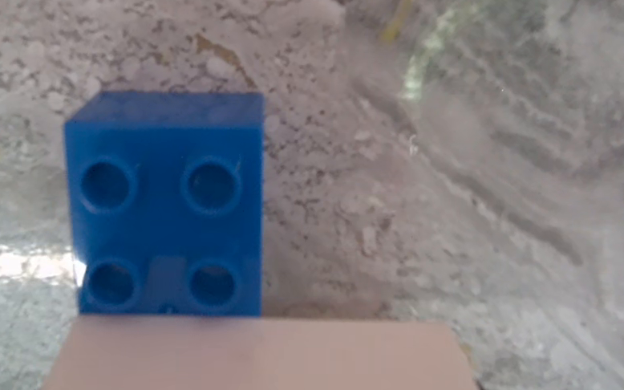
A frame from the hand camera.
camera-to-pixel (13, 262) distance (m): 0.110
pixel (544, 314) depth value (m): 0.126
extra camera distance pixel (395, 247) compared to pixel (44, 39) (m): 0.023
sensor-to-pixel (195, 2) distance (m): 0.093
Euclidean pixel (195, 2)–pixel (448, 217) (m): 0.064
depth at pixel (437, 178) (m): 0.111
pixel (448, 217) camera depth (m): 0.115
